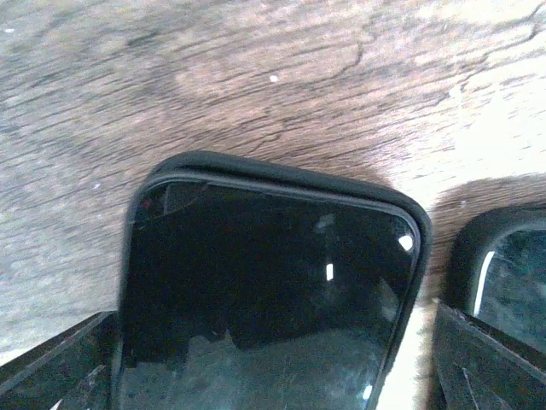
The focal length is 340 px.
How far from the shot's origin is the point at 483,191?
96 mm

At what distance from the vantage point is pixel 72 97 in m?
0.083

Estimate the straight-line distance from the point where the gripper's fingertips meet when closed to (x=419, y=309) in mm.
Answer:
46

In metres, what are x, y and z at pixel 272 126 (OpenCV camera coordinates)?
(-0.001, -0.021, 0.087)

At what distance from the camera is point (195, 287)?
85 mm

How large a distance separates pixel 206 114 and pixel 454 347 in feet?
0.282

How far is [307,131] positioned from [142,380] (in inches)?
3.20

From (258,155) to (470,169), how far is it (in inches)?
2.35

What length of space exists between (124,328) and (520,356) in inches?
3.53

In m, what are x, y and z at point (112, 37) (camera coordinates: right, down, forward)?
(-0.039, -0.041, 0.079)

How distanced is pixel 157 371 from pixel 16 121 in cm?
7.5

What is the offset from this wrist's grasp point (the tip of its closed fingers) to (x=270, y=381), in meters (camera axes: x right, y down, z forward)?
(-0.002, 0.015, 0.000)

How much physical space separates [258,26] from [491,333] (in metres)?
0.089

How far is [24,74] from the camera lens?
0.081 meters

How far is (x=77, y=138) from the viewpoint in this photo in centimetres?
8.6

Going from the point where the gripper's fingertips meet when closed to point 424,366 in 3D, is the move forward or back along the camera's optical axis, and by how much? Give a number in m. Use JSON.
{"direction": "forward", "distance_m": 0.017}

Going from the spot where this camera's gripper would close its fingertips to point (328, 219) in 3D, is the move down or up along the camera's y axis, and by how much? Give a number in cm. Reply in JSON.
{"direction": "up", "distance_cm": 3.2}

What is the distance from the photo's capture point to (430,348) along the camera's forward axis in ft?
0.363

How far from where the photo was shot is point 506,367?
2.54 inches

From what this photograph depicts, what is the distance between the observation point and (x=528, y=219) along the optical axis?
0.089 meters

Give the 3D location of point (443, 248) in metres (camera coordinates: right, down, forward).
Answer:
(0.050, 0.012, 0.100)

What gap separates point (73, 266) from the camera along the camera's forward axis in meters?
0.096
